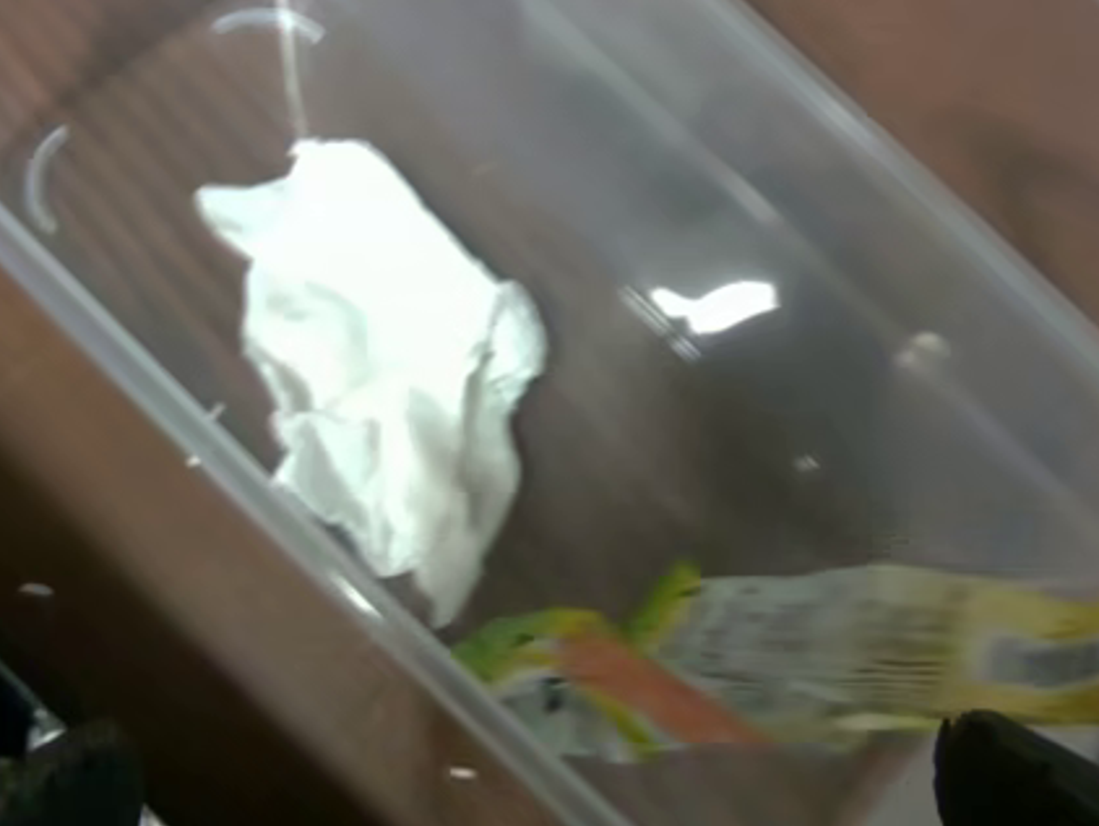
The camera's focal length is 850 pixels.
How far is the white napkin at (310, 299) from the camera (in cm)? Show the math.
Real size ≈ 12.1 cm
Opposite edges: (198, 192), (512, 493)
Size in pixels = √((512 - 198)² + (493 - 192)²) = 435 px
Depth = focal length × real size / size in pixels = 850 × 12.1 / 435 = 23.6 cm
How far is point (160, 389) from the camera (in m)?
0.23
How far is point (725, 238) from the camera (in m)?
0.26
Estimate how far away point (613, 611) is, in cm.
23.3
